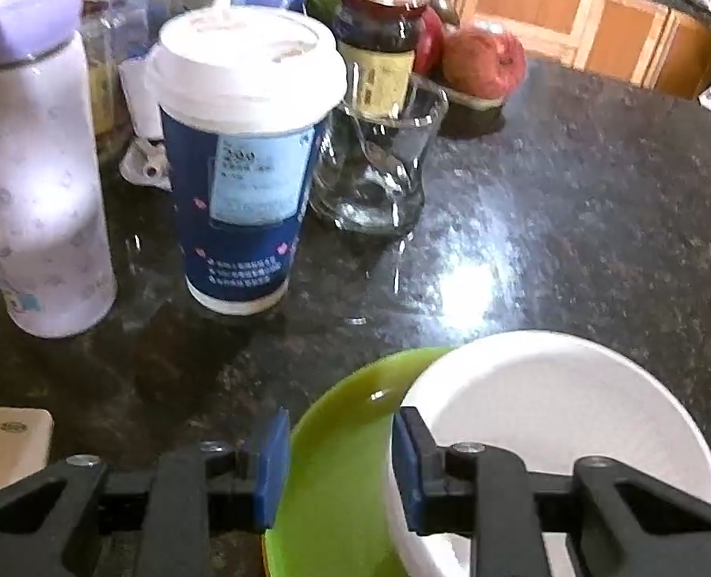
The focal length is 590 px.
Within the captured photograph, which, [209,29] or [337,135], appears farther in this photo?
[337,135]

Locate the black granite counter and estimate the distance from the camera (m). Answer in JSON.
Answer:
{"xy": [617, 211], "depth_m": 0.477}

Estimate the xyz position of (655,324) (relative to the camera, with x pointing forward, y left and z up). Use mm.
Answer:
(380, -212, -26)

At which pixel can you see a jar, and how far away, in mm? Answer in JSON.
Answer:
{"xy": [380, 37], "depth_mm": 396}

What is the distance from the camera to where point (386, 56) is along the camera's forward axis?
0.41 m

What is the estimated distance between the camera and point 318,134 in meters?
0.26

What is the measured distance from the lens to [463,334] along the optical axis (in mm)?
344

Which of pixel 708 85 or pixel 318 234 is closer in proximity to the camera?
pixel 318 234

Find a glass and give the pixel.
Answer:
(376, 164)

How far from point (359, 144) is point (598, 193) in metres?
0.25

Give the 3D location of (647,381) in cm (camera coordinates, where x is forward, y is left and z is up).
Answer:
(21.5, -11.7, -3.8)

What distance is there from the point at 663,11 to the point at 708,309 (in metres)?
2.66

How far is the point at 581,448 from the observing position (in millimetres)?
227

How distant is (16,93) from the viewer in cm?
19.8

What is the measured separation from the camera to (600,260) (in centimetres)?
42.2

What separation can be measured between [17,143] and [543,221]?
0.37 m

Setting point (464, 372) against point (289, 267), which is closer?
point (464, 372)

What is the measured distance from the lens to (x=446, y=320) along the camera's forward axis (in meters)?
0.35

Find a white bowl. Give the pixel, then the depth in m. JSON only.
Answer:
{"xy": [562, 417], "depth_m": 0.229}

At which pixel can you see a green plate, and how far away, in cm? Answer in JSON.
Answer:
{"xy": [340, 480], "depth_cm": 24.6}

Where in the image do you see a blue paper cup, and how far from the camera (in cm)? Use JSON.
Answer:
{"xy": [249, 172], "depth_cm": 25.2}

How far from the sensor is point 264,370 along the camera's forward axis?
304mm

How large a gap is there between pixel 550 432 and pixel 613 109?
1.790ft
